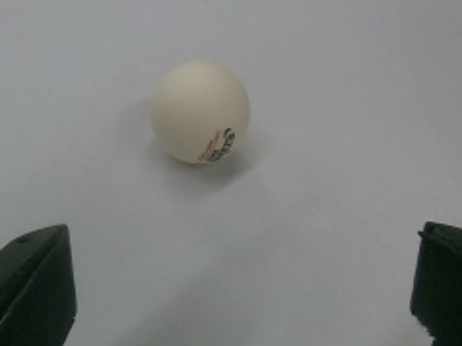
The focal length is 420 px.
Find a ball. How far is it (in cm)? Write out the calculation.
Position in the image: (200, 111)
Opposite edges: (200, 61), (200, 164)
Span in pixels = 164 - 61 = 103 px
Physical span ≈ 3.8 cm
Depth = focal length · physical span / span in pixels = 420 · 3.8 / 103 = 15.5 cm
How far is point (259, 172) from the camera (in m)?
0.183
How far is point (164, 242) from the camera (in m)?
0.160
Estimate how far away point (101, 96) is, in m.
0.198
